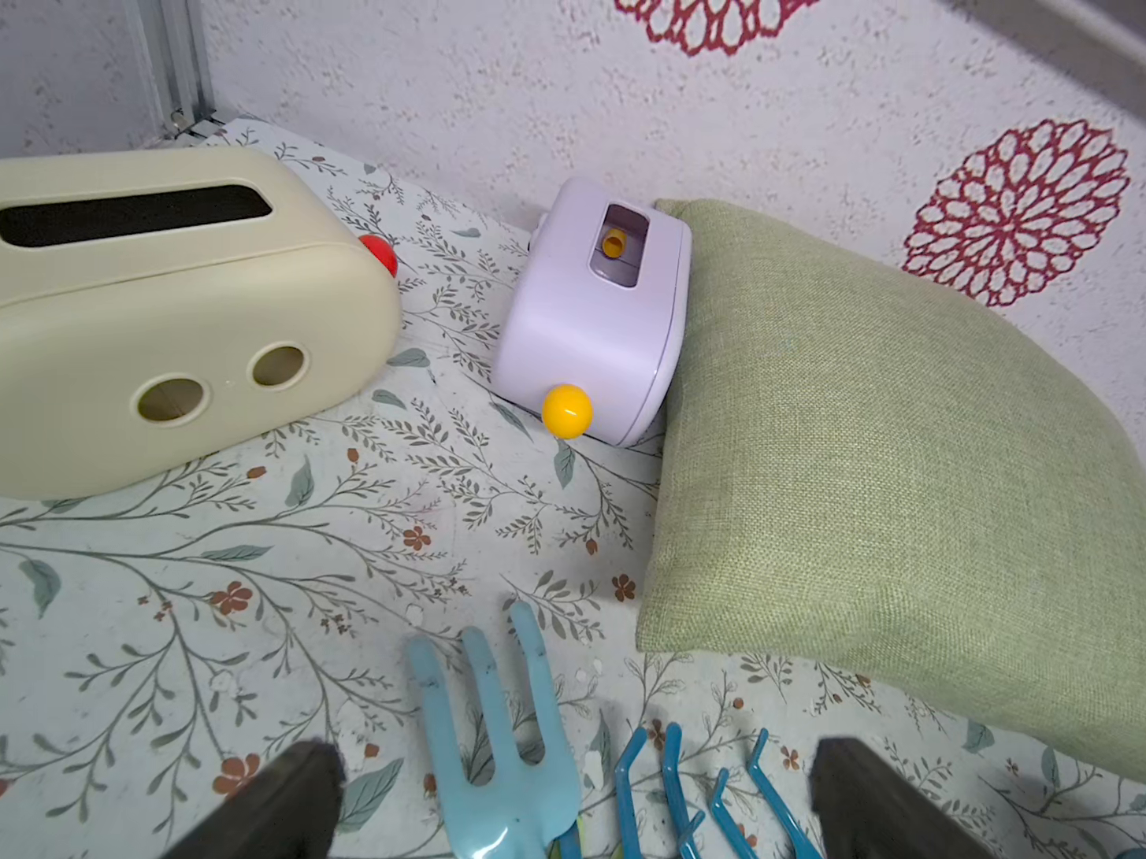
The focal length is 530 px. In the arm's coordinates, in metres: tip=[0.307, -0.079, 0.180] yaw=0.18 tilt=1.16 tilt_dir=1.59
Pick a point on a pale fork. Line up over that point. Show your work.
Pale fork: at (499, 785)
Where the gripper would land: (457, 847)
Error right in the picture ≈ 0.014 m
Error up in the picture ≈ 0.021 m
Picture right, in the arm's axes = (cos(yaw), sin(yaw)) = (cos(0.18), sin(0.18)) = (0.984, 0.179)
Picture up, in the arm's axes = (-sin(yaw), cos(yaw)) = (-0.179, 0.984)
Move = error right * picture right + error up * picture up = 0.014 * (0.984, 0.179) + 0.021 * (-0.179, 0.984) = (0.010, 0.023) m
Goal = tip + move = (0.307, -0.079) + (0.010, 0.023) = (0.317, -0.056) m
Length of the move = sqrt(0.010^2 + 0.023^2) = 0.025 m
Lined up already (within 0.02 m)? 0.025 >= 0.02, so no
